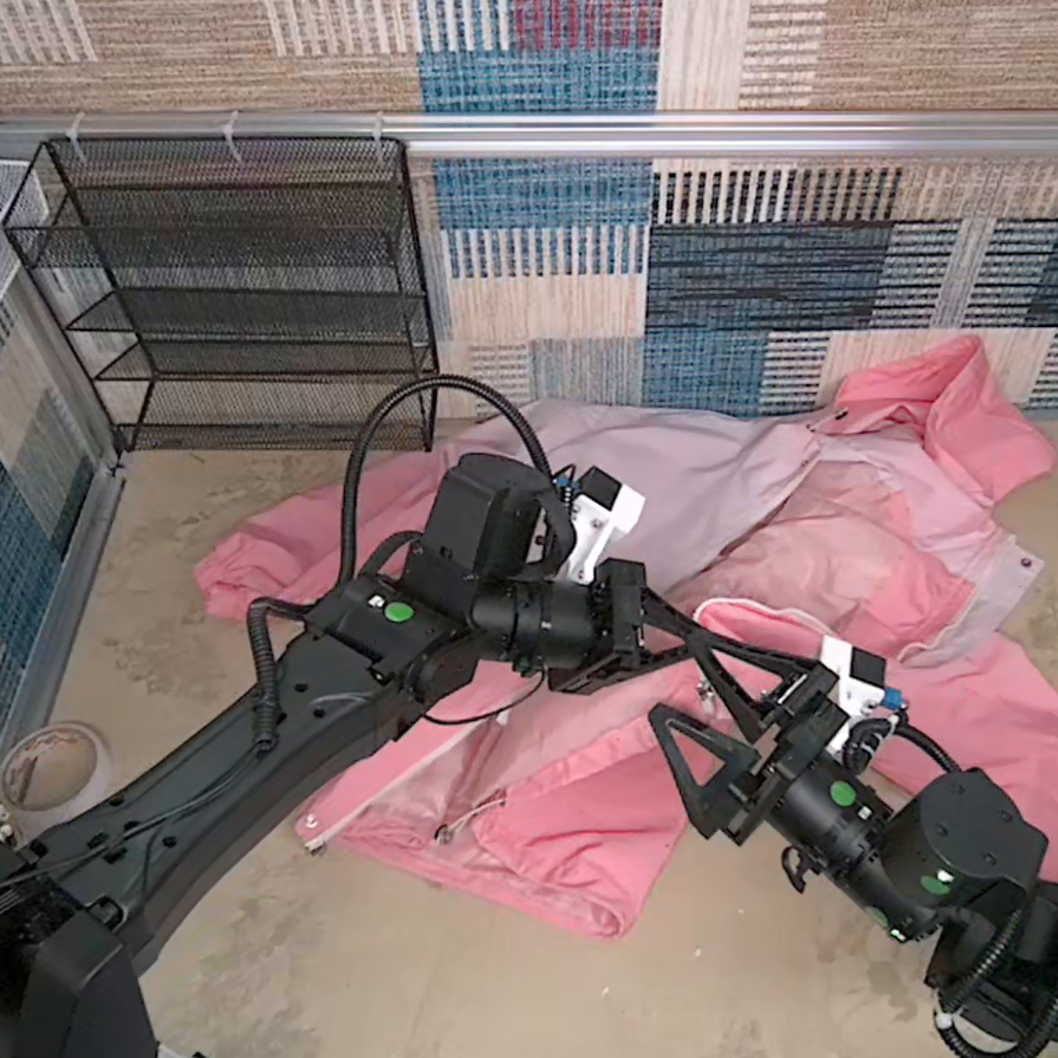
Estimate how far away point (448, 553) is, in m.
0.610
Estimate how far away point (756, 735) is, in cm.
58.9
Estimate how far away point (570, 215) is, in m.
1.059
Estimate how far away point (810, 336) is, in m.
1.180
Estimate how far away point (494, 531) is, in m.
0.613
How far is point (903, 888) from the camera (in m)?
0.569
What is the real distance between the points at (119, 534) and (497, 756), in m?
0.544
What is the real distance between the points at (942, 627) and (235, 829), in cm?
73.1
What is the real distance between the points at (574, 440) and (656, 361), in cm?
14.6
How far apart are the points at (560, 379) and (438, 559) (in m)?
0.638
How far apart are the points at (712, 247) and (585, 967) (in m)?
0.702
